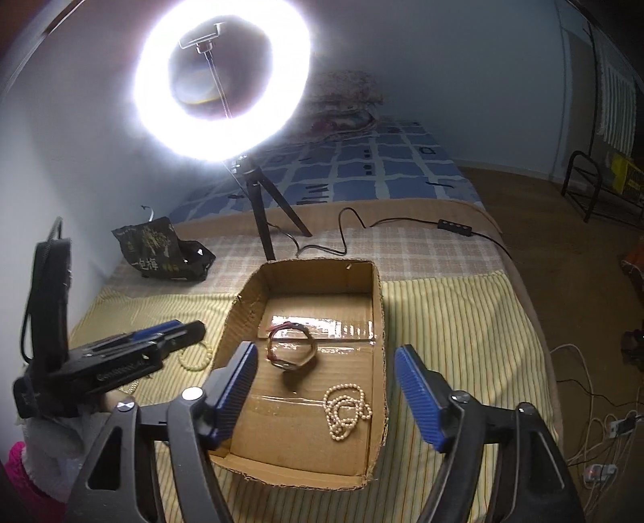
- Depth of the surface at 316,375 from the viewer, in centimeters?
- roughly 28.0 cm
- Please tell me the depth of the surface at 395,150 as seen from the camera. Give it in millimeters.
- roughly 826 mm
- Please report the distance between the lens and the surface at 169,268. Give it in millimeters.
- roughly 426 mm
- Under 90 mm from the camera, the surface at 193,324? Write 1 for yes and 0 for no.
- 0
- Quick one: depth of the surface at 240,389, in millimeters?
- roughly 90 mm
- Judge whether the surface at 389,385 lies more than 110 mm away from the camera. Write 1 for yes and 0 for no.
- 1
